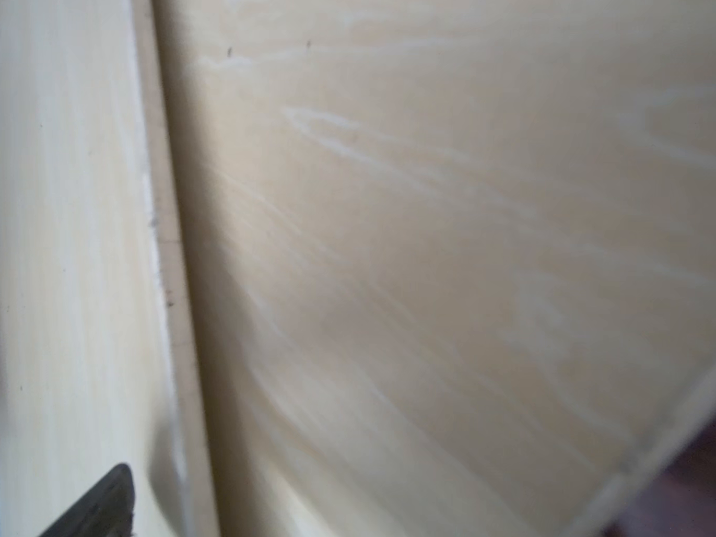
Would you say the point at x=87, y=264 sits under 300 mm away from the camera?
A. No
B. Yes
B
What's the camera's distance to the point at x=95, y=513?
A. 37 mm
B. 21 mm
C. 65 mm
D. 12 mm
C
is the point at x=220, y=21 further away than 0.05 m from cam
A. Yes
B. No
A
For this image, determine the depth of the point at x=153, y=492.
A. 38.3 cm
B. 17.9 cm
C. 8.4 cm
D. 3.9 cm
C
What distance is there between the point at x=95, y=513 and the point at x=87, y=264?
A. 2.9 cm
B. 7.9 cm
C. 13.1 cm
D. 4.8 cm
B
